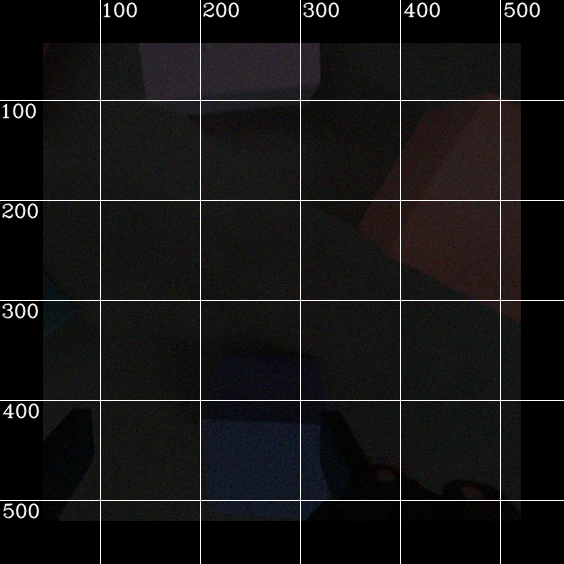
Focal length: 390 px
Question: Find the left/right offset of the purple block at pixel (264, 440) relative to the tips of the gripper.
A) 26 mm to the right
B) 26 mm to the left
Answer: A

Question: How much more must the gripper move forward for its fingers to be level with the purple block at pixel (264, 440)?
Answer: 17 mm

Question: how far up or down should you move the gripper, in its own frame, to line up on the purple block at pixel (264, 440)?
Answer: 12 mm down

